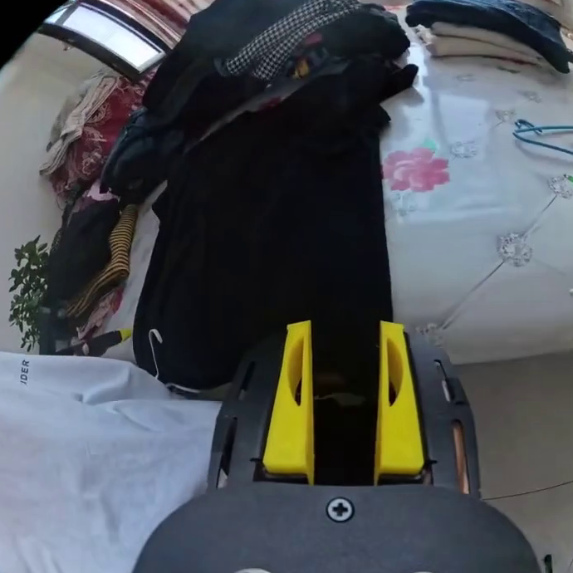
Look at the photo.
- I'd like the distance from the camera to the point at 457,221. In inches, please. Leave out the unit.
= 8.8
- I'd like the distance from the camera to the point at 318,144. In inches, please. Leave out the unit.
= 14.7
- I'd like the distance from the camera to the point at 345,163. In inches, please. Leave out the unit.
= 13.1
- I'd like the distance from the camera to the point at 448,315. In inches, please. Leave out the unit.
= 8.0
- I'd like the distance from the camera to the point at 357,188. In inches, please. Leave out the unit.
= 12.0
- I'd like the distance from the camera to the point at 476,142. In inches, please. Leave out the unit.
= 9.4
